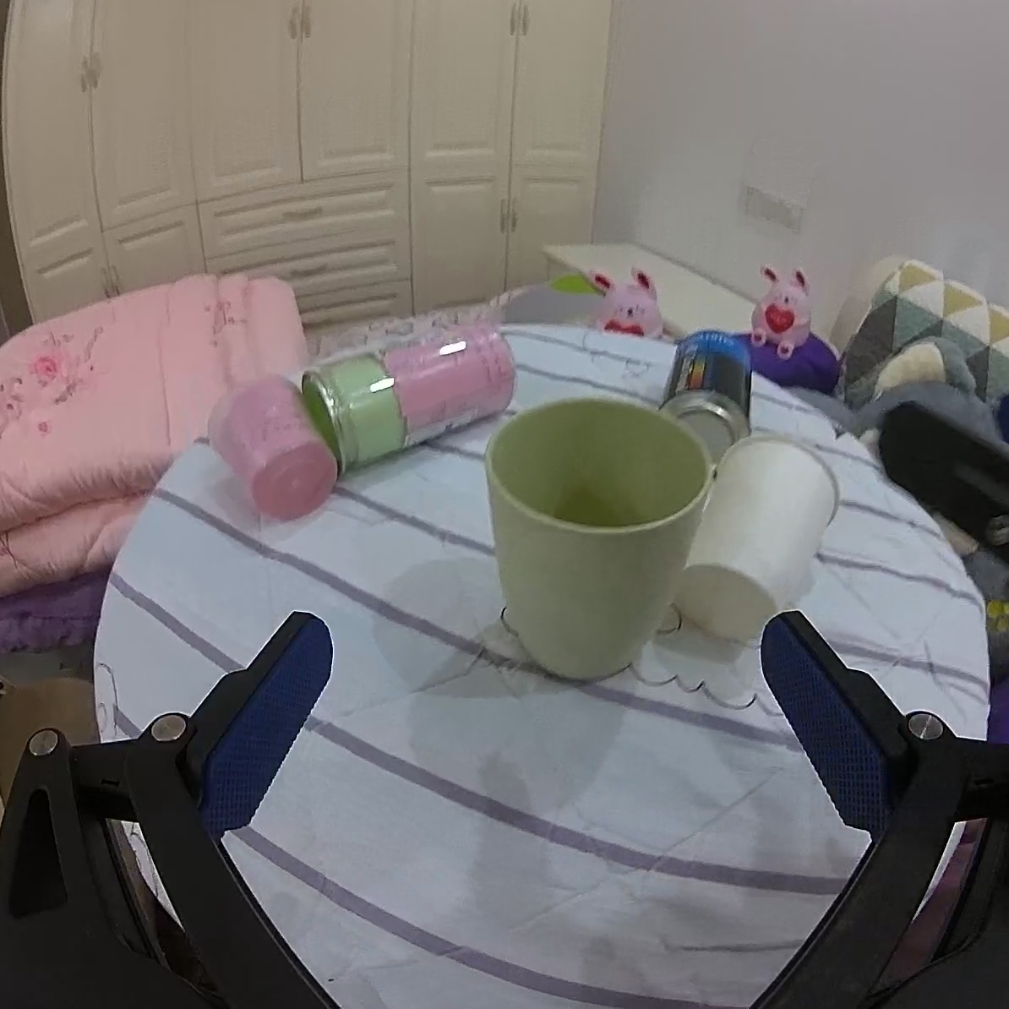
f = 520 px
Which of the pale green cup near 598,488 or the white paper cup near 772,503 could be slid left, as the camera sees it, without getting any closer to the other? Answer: The pale green cup.
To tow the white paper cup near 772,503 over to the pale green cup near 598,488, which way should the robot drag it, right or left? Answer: Left.
